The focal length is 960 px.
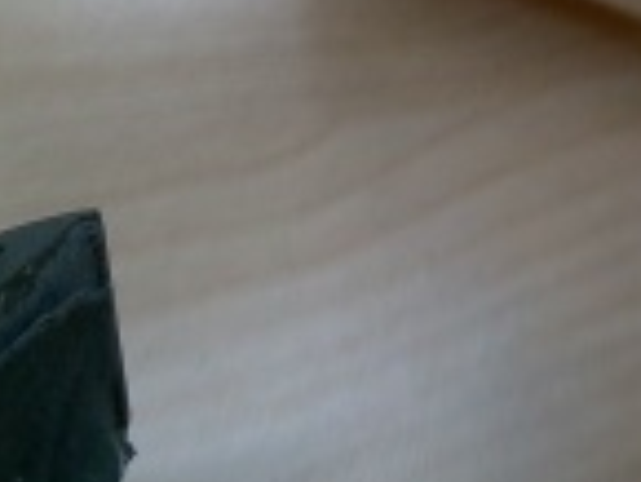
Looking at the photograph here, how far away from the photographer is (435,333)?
140mm

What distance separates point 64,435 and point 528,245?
0.280ft

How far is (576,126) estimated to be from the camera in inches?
6.50

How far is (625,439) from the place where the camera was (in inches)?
5.30

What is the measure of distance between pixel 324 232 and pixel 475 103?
3.8 centimetres

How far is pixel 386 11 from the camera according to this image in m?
0.173

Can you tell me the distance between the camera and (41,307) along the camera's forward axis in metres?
0.081

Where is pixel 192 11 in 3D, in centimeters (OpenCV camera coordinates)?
(-2.1, -3.8, 16.6)

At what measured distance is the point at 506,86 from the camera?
167mm

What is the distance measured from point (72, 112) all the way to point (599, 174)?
0.278ft

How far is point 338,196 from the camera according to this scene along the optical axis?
15.1cm

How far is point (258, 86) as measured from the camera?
16.0cm

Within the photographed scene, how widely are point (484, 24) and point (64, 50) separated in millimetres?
72

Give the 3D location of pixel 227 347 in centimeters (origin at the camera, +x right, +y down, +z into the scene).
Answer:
(-1.2, 1.4, 13.6)

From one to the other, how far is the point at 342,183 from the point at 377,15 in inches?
1.48

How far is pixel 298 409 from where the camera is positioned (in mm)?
132

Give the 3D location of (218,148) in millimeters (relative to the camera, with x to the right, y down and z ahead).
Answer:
(-15, -14, 153)

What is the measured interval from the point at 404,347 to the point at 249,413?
2.4cm

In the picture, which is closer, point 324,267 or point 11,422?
point 11,422
